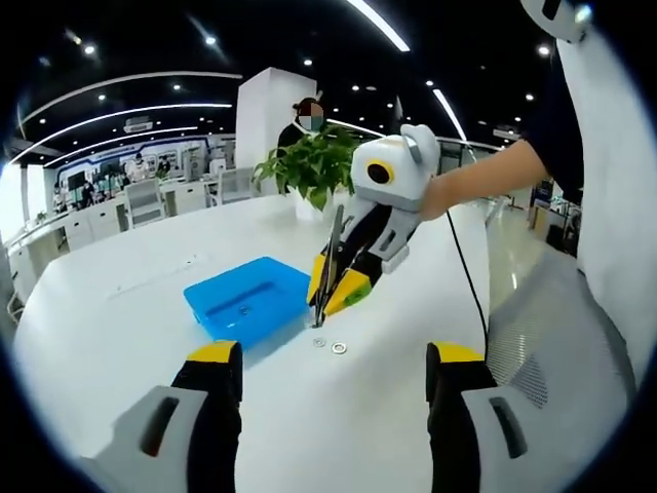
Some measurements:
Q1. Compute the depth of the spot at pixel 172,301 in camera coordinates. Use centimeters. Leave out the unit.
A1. 30.1

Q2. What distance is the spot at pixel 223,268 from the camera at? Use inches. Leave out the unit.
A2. 16.8

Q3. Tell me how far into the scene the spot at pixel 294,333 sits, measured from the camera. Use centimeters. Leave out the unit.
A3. 27.7

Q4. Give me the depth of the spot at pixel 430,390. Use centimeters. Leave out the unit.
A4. 7.5

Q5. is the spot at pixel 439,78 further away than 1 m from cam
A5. yes

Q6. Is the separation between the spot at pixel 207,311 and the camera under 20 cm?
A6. no

